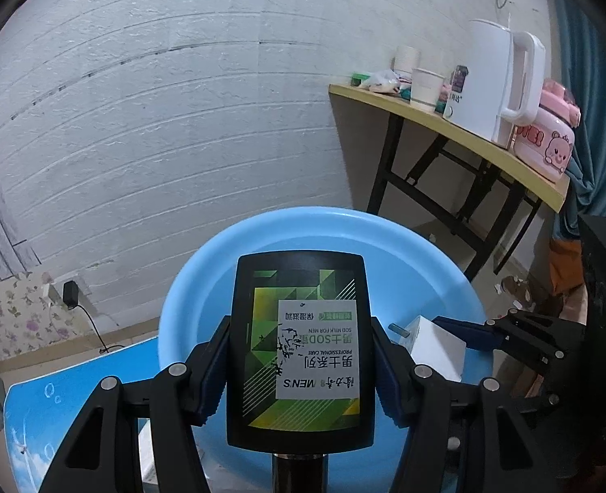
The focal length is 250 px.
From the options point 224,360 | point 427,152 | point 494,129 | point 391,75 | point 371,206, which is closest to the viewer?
point 224,360

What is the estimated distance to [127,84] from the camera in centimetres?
32.9

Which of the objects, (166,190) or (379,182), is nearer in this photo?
(166,190)

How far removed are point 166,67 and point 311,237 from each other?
18.31 inches

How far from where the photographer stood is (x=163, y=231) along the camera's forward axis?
1.927 feet

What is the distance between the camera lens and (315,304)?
3.90 inches

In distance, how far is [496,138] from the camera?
0.28m

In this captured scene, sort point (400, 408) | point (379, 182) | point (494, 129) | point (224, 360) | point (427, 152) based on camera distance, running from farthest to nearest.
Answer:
point (379, 182), point (427, 152), point (494, 129), point (224, 360), point (400, 408)

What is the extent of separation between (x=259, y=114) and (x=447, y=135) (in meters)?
0.42

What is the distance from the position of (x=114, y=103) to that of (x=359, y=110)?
640mm

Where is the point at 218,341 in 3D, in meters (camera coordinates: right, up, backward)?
(-0.034, -0.038, -0.092)

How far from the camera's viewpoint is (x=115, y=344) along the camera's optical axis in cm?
66.6

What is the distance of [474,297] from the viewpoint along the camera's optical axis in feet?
0.58

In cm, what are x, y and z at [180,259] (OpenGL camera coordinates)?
(-35.9, -3.5, -66.6)

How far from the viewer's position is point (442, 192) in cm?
113.6

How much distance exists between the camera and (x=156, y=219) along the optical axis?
557 millimetres

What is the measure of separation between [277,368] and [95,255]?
2.273 feet

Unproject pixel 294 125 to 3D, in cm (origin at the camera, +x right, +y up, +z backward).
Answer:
(-2.1, 31.3, -59.4)

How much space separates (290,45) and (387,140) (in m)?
0.37

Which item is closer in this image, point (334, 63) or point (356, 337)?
point (356, 337)

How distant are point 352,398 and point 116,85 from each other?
0.60m

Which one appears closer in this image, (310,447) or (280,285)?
(310,447)

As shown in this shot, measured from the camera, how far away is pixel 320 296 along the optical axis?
0.10 meters
